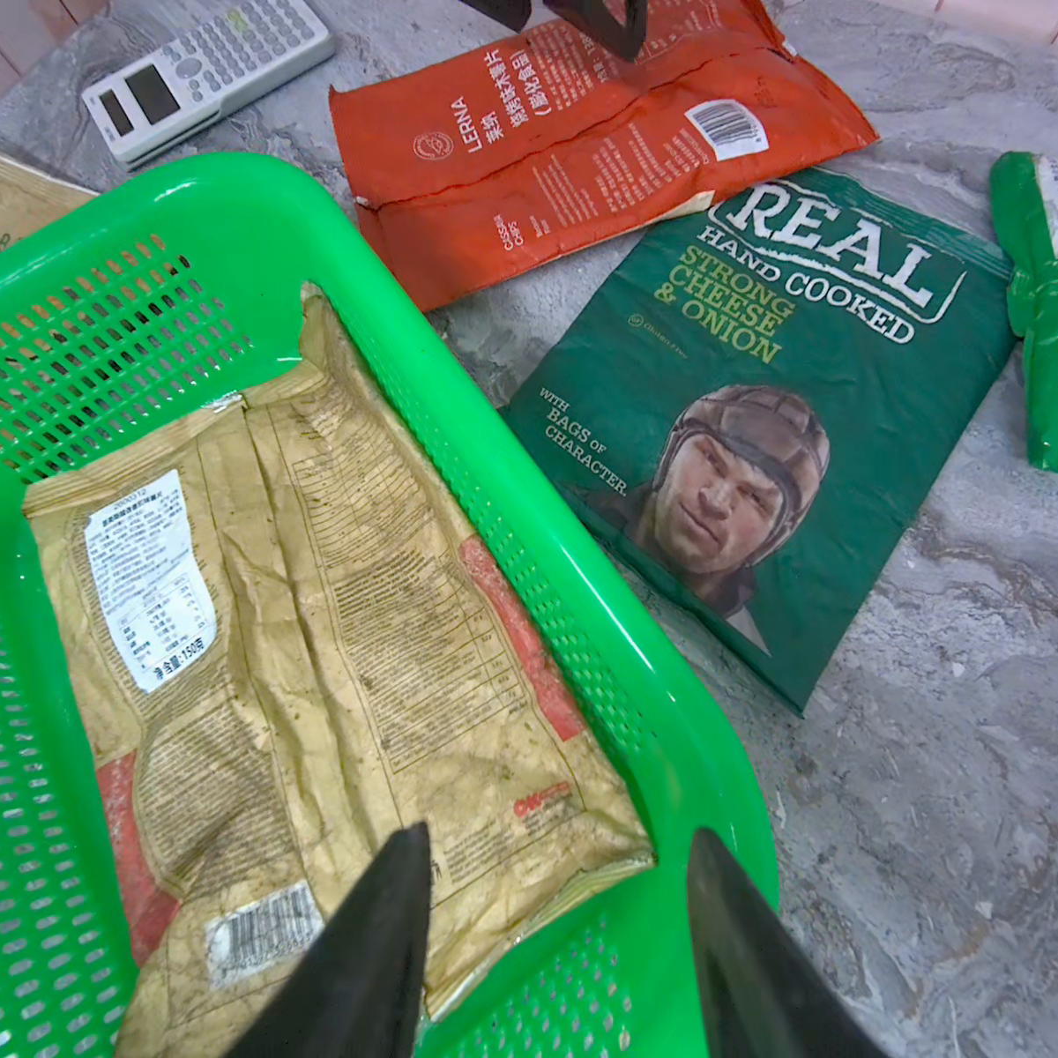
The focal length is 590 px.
**Would a ruler show the dark green bag at (747,406) as wider than 9 cm?**
yes

**Depth of the orange-red bag at (530,148) from the viewer?**
~37 cm

**How far from the orange-red bag at (530,148) is the dark green bag at (747,406)?**
~21 cm

